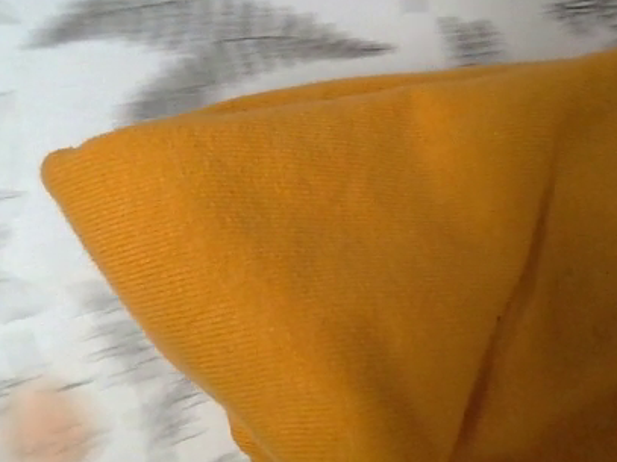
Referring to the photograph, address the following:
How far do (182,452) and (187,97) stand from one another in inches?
2.64

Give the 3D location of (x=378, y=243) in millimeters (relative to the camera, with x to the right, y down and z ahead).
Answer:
(9, 2, 76)

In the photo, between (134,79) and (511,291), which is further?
(134,79)

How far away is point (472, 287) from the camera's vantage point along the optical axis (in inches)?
3.22

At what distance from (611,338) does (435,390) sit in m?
0.045

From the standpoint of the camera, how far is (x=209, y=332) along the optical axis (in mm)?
68

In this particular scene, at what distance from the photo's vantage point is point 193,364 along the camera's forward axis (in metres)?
0.070

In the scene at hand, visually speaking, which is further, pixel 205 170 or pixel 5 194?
pixel 5 194

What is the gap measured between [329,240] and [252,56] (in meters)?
0.051

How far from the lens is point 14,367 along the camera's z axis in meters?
0.112

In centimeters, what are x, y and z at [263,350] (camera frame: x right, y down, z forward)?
(-0.5, 1.4, 6.7)

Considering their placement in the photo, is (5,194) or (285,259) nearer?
(285,259)

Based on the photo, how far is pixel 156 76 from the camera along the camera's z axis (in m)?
0.111

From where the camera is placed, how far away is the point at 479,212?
0.084 m

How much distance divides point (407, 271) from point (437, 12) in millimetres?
60

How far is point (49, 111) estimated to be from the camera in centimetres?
11.0

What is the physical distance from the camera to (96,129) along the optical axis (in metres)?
0.111

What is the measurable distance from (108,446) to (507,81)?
0.320 ft

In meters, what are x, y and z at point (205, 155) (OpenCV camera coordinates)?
(-0.012, -0.009, 0.071)

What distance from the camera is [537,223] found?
0.094 m

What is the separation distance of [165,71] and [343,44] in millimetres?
32
